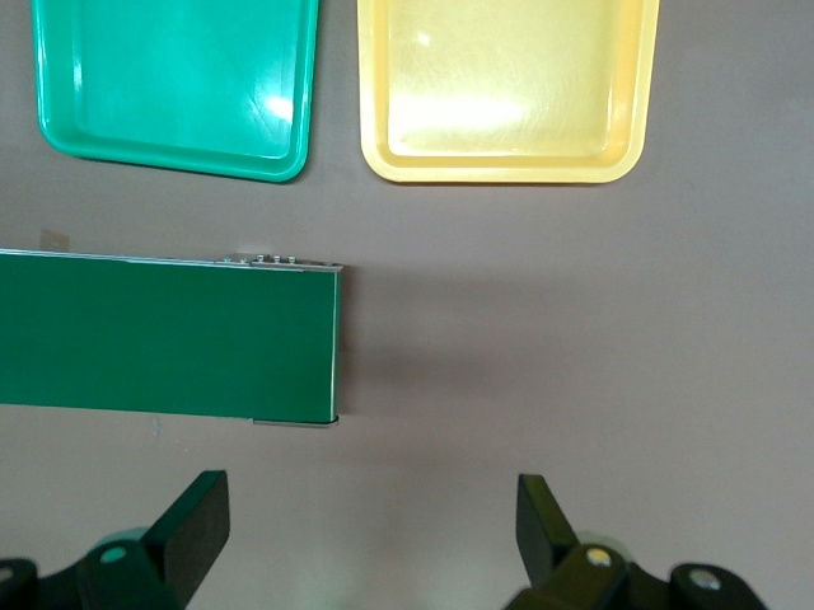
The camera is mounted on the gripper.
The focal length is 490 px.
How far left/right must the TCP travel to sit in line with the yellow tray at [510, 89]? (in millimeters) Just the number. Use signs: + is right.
110
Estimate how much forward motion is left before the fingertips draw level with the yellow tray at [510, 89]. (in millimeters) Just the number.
334
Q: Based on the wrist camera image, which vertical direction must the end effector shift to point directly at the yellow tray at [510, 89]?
up
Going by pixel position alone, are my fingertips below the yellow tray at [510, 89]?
yes
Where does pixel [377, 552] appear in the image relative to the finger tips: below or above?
below
